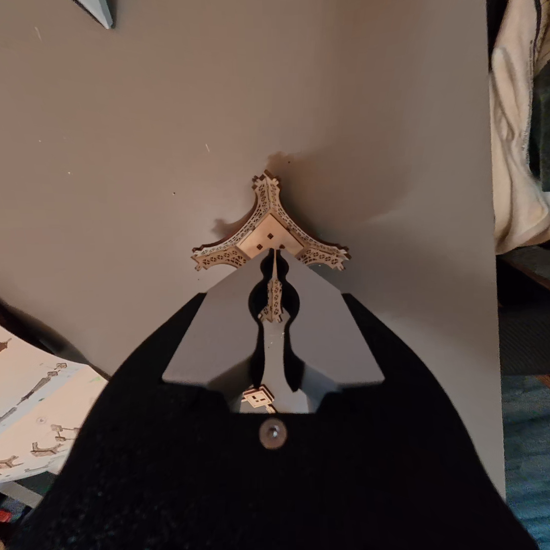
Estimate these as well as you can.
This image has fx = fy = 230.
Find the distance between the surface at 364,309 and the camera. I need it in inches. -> 3.5in
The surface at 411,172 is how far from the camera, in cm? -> 14.4cm
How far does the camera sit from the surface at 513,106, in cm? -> 16.0cm
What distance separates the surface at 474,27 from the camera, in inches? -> 4.4in
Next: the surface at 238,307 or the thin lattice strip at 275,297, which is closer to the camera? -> The surface at 238,307
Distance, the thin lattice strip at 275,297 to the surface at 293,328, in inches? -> 3.1in
